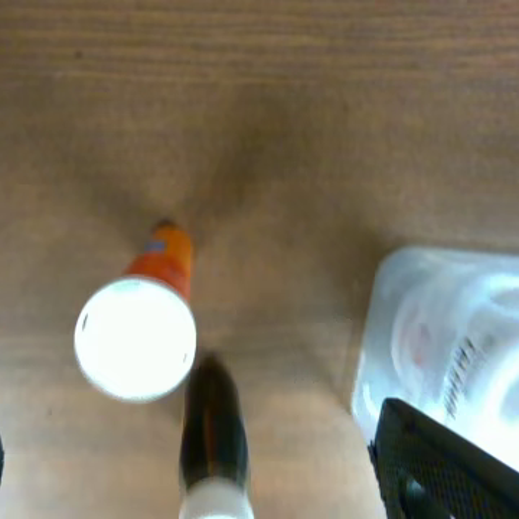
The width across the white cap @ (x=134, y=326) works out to 3.4 cm.
